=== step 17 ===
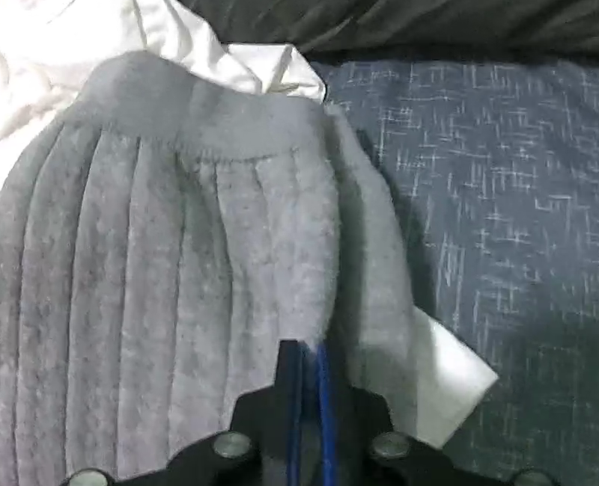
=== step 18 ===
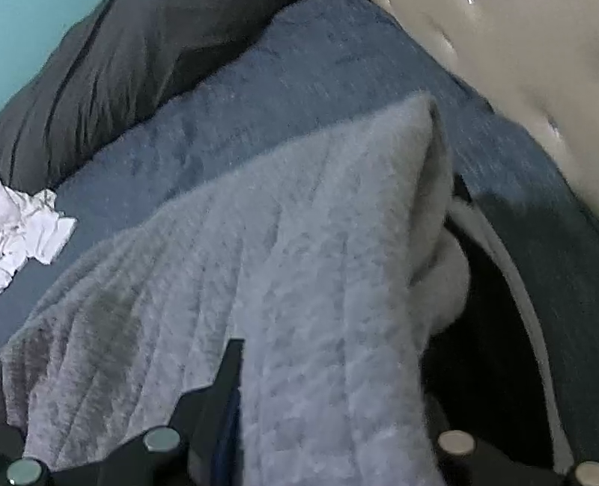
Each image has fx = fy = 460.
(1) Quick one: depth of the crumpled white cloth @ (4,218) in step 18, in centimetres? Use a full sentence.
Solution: The range from the camera to the crumpled white cloth @ (4,218) in step 18 is 90.2 cm.
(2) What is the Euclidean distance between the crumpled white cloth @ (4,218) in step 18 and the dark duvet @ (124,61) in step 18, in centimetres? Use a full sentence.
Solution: The straight-line distance between the crumpled white cloth @ (4,218) in step 18 and the dark duvet @ (124,61) in step 18 is 47.2 cm.
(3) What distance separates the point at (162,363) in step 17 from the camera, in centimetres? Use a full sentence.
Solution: In camera coordinates, the point at (162,363) in step 17 has a depth of 13.5 cm.
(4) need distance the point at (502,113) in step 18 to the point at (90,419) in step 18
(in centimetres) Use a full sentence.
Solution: The distance from the point at (502,113) in step 18 to the point at (90,419) in step 18 is 44.0 cm.
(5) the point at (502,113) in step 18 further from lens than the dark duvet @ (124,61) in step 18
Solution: No.
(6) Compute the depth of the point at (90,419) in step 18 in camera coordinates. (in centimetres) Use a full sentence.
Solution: The distance between the lens and the point at (90,419) in step 18 is 15.0 cm.
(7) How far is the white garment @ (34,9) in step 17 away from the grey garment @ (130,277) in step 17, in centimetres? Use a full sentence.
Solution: The estimated distance from the grey garment @ (130,277) in step 17 to the white garment @ (34,9) in step 17 is 21.4 cm.
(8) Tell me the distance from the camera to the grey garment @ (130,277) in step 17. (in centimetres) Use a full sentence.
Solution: Measured from the camera, the grey garment @ (130,277) in step 17 is 14.0 cm away.
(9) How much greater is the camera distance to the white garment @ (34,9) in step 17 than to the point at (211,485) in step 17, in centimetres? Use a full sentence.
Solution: Behind the point at (211,485) in step 17, at a greater camera distance, sits the white garment @ (34,9) in step 17, by 16.0 cm.
